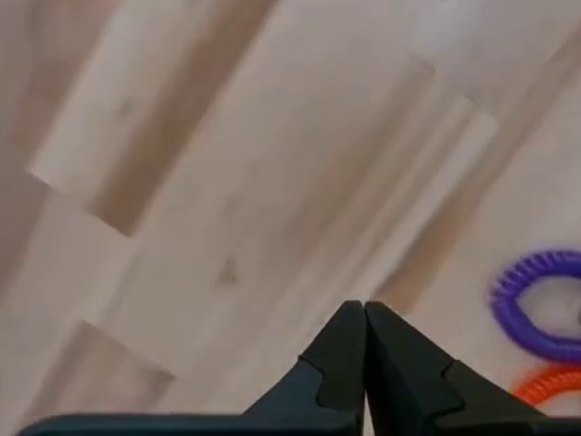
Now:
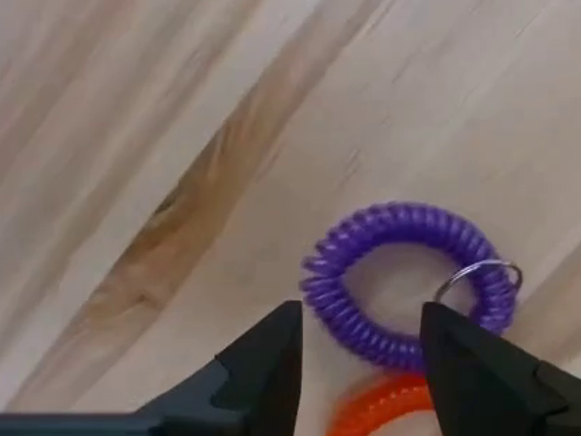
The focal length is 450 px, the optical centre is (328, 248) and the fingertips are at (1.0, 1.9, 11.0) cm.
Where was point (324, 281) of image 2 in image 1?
[504, 303]
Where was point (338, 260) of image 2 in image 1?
[514, 289]
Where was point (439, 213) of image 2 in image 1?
out of view
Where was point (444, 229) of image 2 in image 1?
out of view
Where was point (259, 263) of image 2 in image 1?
[460, 294]
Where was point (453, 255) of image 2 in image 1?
out of view
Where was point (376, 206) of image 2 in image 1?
[538, 254]
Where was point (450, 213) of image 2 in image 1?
out of view
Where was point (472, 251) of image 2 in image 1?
out of view
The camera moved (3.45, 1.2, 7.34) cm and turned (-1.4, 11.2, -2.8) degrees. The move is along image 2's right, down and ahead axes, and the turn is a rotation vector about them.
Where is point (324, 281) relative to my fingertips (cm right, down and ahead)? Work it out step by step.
Same point in image 1: (504, 303)
Lens distortion: small
Corrected for the turn = (504, 303) rotated by (1.4, -11.2, 2.8) degrees = (406, 295)
Parallax in x = 406 - 324 = 82 px
Pixels from centre = 406 - 328 = 78 px
Depth = (focal length * move right - pixels from centre * move ahead) / parallax = (450 * 3.45 - 78 * 7.34) / 82 = (1552.5 - 572.52) / 82 = 979.98 / 82 = 12.0 cm
Right of the camera = (x - centre x) * depth / focal length = (324 - 328) * 12.0 / 450 = -0.1 cm
Down from the camera = (y - centre y) * depth / focal length = (281 - 248) * 12.0 / 450 = 0.9 cm
From the fingertips = (right, down, depth) - fingertips = (-0.1, 0.9, 12.0) - (1.0, 1.9, 11.0) = (-1.1, -1.0, 1.0) cm
Is that point where the fingertips would close? maybe
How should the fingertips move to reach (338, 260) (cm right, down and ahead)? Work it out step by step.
Same point in image 1: (514, 289)
Lens distortion: small
Corrected for the turn = (514, 289) rotated by (1.4, -11.2, 2.8) degrees = (416, 282)
Parallax in x = 416 - 338 = 78 px
Pixels from centre = 416 - 328 = 88 px
Depth = (focal length * move right - pixels from centre * move ahead) / parallax = (450 * 3.45 - 88 * 7.34) / 78 = (1552.5 - 645.92) / 78 = 906.58 / 78 = 11.6 cm
Right of the camera = (x - centre x) * depth / focal length = (338 - 328) * 11.6 / 450 = 0.3 cm
Down from the camera = (y - centre y) * depth / focal length = (260 - 248) * 11.6 / 450 = 0.3 cm
From the fingertips = (right, down, depth) - fingertips = (0.3, 0.3, 11.6) - (1.0, 1.9, 11.0) = (-0.7, -1.6, 0.6) cm
Is that point where the fingertips would close? maybe
